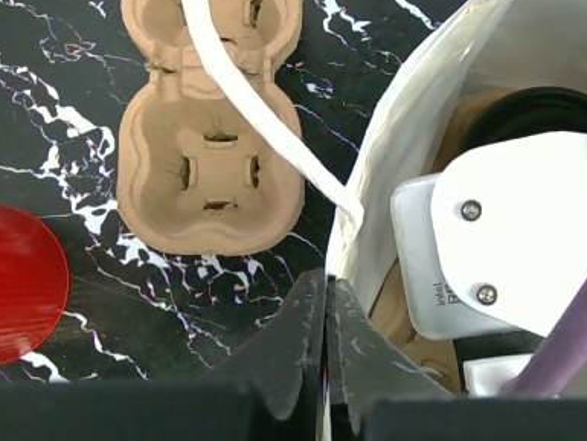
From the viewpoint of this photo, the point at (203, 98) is 35.4cm away.
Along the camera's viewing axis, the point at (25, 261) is 35.7cm out.
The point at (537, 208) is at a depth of 14.0cm.
